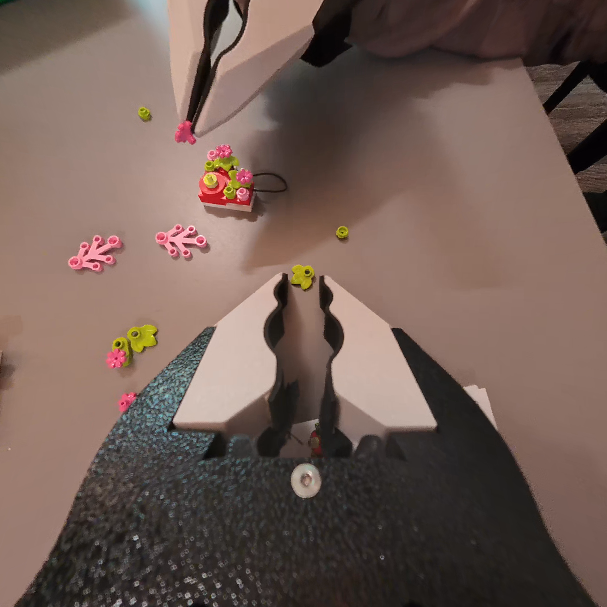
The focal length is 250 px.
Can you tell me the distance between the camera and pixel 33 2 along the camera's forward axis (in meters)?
0.214

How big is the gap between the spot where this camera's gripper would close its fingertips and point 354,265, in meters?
0.034

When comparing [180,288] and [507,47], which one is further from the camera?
[507,47]

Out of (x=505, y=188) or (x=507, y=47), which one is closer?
(x=505, y=188)

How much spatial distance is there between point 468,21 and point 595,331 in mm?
233

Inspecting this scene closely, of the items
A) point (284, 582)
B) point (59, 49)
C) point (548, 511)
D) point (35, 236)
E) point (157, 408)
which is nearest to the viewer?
point (284, 582)

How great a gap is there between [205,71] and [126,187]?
10.3 centimetres

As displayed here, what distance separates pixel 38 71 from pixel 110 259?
0.580 ft

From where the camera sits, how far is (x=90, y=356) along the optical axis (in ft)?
0.458

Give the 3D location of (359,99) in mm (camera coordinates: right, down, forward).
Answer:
(43, -157, 196)

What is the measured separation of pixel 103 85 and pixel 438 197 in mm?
260

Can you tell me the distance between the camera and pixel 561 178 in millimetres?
180

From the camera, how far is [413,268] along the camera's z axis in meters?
0.159

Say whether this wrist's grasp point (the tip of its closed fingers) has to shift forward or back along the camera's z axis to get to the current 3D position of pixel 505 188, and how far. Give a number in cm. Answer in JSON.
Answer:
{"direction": "forward", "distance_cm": 2.5}

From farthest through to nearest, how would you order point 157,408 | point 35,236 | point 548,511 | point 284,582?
point 35,236, point 548,511, point 157,408, point 284,582

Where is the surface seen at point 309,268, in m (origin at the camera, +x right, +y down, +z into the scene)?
(0.004, -0.021, 0.154)

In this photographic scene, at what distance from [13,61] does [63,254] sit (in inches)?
7.01

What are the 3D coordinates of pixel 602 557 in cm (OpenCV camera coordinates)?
(14.1, 12.0, 12.0)

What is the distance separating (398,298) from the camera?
154 millimetres

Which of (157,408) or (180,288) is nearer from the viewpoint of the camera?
(157,408)

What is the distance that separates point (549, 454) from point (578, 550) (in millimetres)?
40

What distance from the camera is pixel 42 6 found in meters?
0.212

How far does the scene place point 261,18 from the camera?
0.322 feet

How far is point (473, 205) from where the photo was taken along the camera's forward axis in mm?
172

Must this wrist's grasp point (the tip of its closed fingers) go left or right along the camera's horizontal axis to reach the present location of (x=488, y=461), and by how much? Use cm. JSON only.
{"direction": "right", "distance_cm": 4.1}

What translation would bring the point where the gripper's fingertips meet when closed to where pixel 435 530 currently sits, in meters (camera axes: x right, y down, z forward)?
(0.022, 0.054, -0.109)

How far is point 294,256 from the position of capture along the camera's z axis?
0.159 metres
